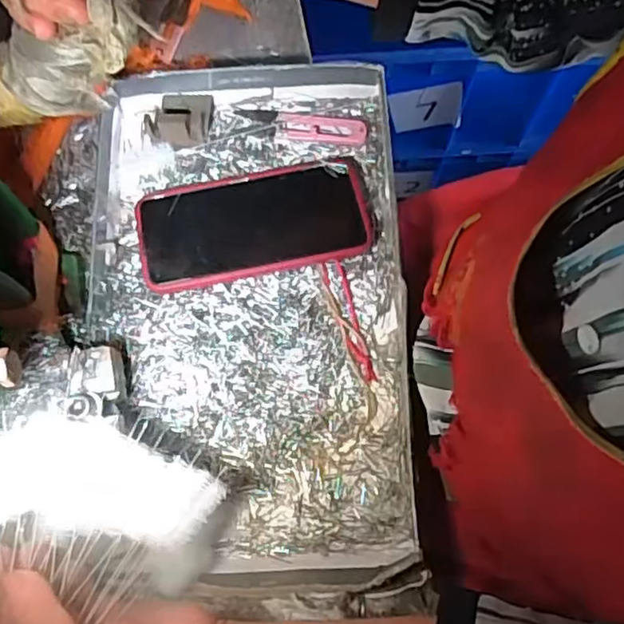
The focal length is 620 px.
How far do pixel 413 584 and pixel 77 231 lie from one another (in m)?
0.344

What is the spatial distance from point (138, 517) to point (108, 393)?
7.8 centimetres

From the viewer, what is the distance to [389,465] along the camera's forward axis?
41.6 cm

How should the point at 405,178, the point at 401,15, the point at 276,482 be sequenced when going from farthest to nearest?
the point at 405,178
the point at 276,482
the point at 401,15

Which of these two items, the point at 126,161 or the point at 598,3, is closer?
the point at 598,3

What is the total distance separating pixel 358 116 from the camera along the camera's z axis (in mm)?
485

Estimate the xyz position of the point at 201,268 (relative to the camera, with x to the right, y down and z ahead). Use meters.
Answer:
(-0.101, -0.040, 0.569)

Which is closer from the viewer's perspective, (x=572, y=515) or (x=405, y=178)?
(x=572, y=515)

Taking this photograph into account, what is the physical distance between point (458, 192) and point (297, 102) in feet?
0.496

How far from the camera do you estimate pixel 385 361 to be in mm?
431

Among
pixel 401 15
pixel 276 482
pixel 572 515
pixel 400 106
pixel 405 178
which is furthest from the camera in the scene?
pixel 405 178

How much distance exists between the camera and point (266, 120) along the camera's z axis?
484 mm

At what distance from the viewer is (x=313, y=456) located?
41.5 cm

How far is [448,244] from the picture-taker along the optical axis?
1.629 feet

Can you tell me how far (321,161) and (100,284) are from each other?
18.5 centimetres

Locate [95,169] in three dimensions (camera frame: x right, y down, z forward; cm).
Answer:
(-16.5, -10.8, 47.4)

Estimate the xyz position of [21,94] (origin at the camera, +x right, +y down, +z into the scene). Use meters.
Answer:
(-0.159, -0.119, 0.340)

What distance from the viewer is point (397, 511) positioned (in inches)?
16.01

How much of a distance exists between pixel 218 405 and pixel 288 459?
0.193 ft

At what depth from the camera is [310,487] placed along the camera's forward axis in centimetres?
41.0

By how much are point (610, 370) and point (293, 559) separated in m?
0.235

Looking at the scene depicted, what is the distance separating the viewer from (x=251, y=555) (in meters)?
0.397
